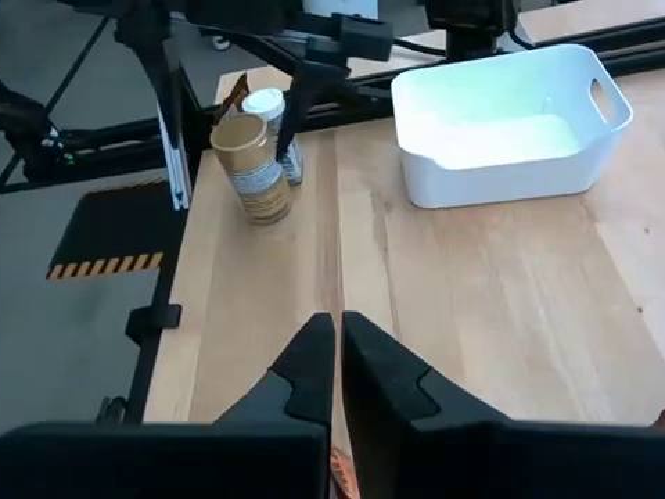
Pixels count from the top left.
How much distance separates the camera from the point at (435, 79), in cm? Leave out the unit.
49.5

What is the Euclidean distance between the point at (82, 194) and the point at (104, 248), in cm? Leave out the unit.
41.6

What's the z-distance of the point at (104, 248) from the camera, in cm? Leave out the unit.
166.7

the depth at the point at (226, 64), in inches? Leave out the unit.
93.8

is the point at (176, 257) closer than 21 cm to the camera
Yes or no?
No

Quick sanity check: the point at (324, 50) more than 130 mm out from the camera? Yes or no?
Yes

